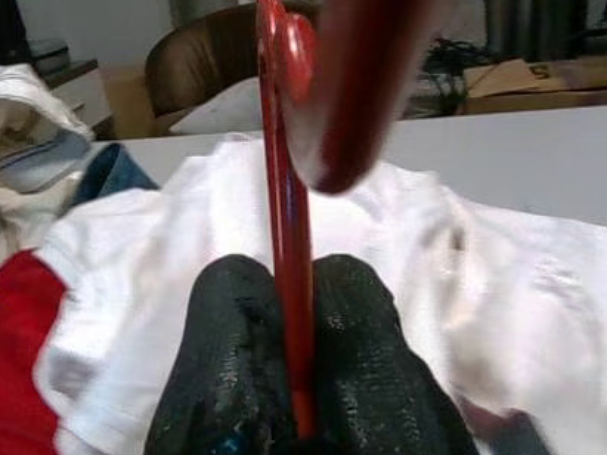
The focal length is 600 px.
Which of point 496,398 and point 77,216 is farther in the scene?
point 77,216

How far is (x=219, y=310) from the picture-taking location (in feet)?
0.24

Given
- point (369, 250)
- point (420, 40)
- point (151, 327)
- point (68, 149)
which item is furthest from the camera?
point (68, 149)

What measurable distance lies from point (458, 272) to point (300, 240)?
22.1cm

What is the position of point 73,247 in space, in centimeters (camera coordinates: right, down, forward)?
(-12.4, 1.1, 31.0)

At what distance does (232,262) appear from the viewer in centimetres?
8.3

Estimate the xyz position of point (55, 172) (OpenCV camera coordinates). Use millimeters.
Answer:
(-177, -39, 411)

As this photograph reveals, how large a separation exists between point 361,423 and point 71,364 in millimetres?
164

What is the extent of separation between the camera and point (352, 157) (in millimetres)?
62

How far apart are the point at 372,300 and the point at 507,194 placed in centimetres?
48.0

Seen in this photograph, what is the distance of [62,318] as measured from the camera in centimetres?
21.7

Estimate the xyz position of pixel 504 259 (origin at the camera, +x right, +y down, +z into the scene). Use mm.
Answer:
(99, 16, 312)

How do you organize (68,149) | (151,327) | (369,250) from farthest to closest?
(68,149) > (369,250) > (151,327)

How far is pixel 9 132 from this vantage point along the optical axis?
0.39 metres

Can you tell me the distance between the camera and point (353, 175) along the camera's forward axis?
0.06 meters

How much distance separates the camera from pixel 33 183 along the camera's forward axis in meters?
0.41

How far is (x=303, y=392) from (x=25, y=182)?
1.284 feet

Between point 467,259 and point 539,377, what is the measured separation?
0.08 metres

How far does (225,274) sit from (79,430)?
127mm

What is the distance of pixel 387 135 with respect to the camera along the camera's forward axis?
0.06 metres

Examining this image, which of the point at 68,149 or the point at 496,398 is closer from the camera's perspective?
the point at 496,398

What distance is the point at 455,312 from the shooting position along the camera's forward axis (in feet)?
0.86

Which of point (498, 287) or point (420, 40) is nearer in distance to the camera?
point (420, 40)
